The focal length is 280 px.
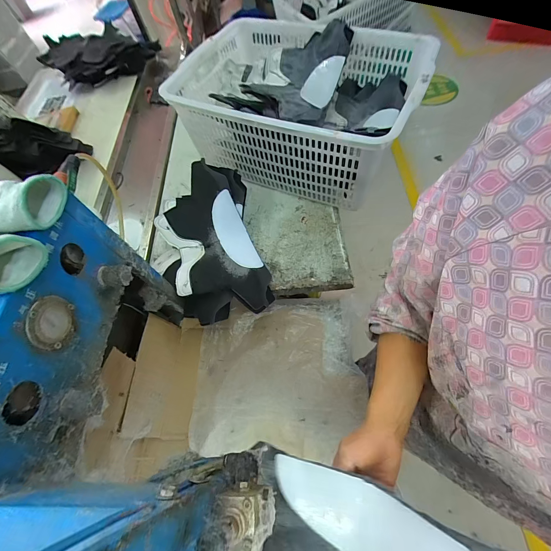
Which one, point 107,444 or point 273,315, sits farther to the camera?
point 273,315

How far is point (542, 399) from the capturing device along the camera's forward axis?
0.190 meters

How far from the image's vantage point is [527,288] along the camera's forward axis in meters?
0.184

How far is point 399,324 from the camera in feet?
1.202

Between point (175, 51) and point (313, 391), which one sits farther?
point (175, 51)

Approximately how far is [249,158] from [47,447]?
66.0 centimetres

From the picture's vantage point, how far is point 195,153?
0.835 m

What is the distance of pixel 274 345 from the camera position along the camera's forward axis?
0.660m

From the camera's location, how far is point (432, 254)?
273 mm

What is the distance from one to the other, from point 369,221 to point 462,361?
1.452m

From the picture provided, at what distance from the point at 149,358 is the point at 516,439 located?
1.981 ft

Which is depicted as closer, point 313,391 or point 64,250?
point 64,250

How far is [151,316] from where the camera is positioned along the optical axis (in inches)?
24.55

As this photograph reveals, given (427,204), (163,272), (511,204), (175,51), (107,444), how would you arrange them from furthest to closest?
1. (175,51)
2. (163,272)
3. (107,444)
4. (427,204)
5. (511,204)

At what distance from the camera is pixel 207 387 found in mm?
628

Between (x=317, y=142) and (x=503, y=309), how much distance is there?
469 mm

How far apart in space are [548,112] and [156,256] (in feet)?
2.424

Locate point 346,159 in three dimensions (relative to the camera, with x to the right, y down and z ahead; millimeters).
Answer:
(148, -244, 580)

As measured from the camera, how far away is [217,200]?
67.5 cm

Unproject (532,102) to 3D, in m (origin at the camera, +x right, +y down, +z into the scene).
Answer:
(0.166, -0.112, 0.180)

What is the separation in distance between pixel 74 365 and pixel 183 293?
28.3 cm

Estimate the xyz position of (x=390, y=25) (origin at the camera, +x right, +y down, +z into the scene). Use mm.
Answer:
(564, -1224, 1349)

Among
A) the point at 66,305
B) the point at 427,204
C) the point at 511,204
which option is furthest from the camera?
the point at 66,305
